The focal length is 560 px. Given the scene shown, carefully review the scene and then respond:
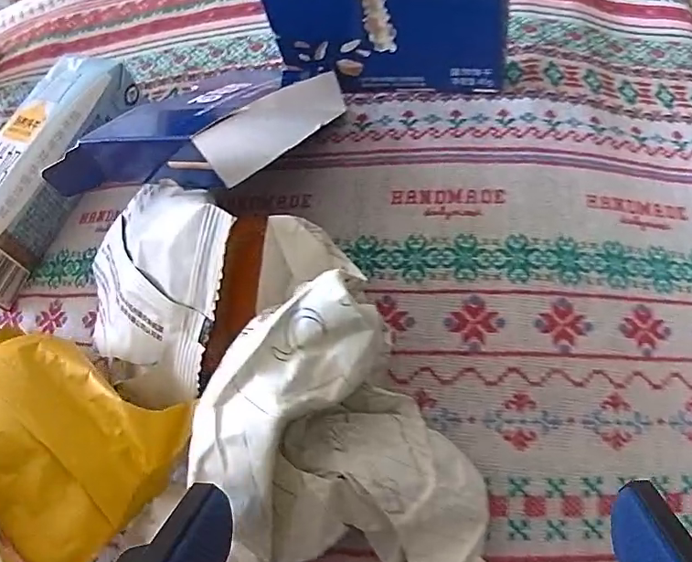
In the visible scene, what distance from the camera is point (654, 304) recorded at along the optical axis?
6.54 inches

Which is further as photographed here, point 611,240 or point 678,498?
point 611,240

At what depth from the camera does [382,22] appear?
0.647 feet

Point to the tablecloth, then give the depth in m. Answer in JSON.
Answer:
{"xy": [565, 264], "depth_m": 0.176}

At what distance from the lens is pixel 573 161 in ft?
0.640

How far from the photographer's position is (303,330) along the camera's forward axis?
0.413ft

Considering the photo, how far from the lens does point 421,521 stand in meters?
0.127

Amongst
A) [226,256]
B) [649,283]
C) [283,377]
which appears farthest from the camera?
[649,283]

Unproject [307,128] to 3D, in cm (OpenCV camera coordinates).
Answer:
(-1.5, -5.5, 19.8)

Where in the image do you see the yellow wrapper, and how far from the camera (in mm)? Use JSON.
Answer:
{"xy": [53, 455], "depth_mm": 131}

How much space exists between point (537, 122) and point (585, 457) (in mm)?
128

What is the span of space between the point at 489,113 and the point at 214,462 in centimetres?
16.5

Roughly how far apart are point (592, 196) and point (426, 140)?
66 millimetres

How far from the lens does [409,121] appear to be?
8.57 inches

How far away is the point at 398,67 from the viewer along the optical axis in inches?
8.43

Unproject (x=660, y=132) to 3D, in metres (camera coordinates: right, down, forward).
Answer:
(0.128, -0.065, 0.202)

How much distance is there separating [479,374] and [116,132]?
0.133 meters

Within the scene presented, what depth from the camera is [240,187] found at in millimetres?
219

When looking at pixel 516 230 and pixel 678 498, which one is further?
pixel 516 230
